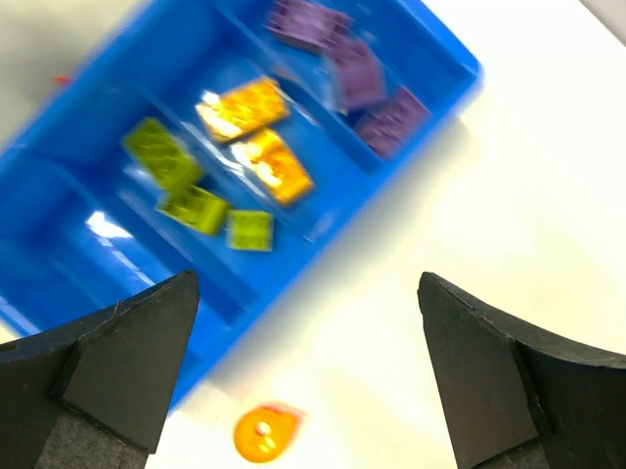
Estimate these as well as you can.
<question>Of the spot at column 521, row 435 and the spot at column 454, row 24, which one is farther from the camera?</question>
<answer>the spot at column 454, row 24</answer>
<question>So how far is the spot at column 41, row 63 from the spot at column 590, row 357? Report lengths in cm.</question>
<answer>42.6 cm</answer>
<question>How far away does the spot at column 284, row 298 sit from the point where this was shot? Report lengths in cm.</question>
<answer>34.1 cm</answer>
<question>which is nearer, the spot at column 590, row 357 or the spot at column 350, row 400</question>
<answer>the spot at column 590, row 357</answer>
